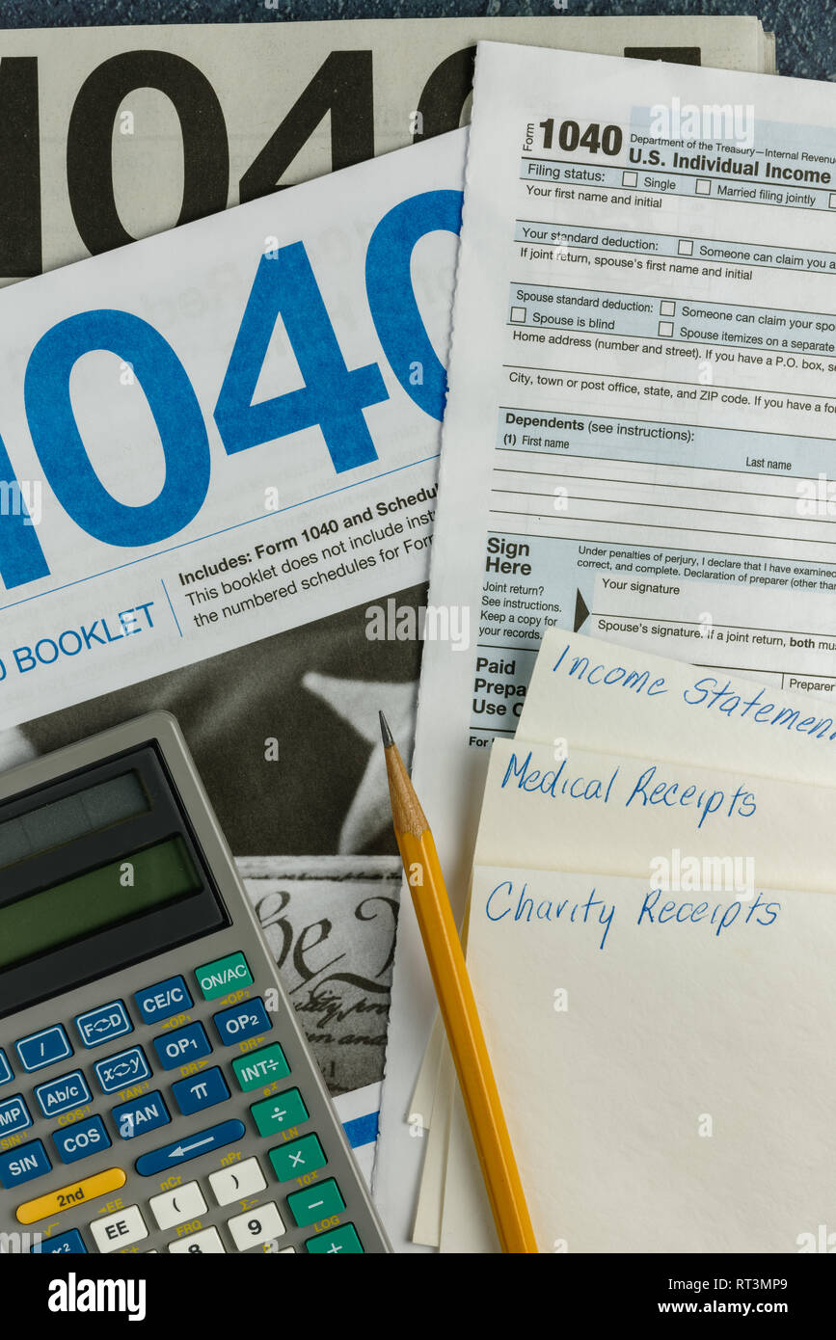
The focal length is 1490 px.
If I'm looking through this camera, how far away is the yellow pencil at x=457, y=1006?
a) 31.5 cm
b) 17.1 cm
a)
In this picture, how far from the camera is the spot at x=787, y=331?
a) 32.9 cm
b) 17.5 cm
a)
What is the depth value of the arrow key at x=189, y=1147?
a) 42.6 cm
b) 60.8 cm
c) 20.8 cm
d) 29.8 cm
d)
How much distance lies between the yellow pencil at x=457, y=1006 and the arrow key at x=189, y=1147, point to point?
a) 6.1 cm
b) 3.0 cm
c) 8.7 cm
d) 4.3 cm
a)
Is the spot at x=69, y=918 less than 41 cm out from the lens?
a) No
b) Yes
b)
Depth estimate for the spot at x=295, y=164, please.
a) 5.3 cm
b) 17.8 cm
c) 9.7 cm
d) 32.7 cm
d)
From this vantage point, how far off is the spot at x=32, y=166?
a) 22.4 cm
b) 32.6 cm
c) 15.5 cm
b)
